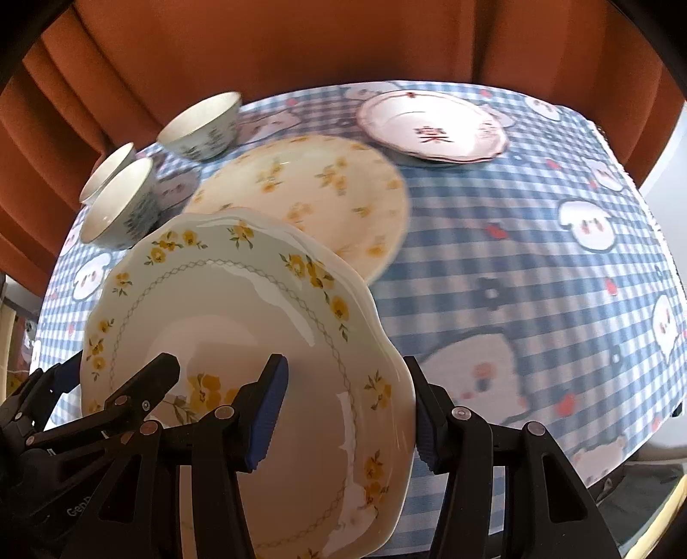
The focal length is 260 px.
For the log: distance between the spot at pixel x=139, y=181 and the pink-rimmed plate at x=433, y=126?
A: 69 cm
B: 38 cm
B
Distance, the spot at pixel x=222, y=351 to the spot at pixel x=164, y=256?
A: 10 cm
B: 7 cm
B
What's the length of the vector from the spot at pixel x=384, y=312 to the spot at pixel x=344, y=277?
A: 10 cm
B: 5 cm
A
